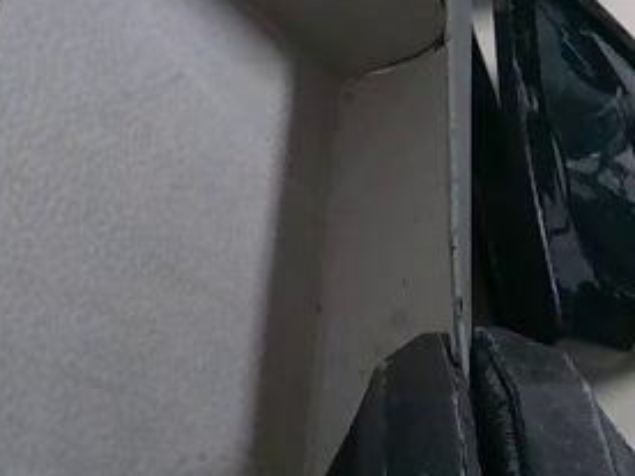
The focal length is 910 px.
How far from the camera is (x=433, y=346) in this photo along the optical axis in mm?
83

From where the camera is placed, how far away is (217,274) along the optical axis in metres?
0.111

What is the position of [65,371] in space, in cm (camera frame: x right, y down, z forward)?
(-2.5, 1.4, 9.1)

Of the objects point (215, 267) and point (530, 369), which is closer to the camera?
point (530, 369)

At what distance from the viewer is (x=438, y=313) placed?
10.3 cm

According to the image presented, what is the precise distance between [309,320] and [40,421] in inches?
1.58

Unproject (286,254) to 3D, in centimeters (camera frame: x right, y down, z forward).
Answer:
(-0.4, 0.2, 12.1)

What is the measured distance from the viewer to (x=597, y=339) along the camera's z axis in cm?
12.3

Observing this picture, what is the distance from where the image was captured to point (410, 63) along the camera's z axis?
0.138 m

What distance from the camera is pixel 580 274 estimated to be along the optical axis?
126mm

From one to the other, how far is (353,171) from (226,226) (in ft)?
0.081

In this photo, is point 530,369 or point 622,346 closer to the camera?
point 530,369

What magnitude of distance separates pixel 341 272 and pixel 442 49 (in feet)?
0.128

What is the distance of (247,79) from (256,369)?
46 mm

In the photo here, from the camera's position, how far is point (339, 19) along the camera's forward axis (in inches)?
5.45

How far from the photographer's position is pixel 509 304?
0.407ft

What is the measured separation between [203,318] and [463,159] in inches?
1.62

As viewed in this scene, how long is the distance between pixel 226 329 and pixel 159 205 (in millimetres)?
17

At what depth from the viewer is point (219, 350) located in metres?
0.105

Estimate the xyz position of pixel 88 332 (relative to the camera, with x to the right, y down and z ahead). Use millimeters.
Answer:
(-24, 10, 95)
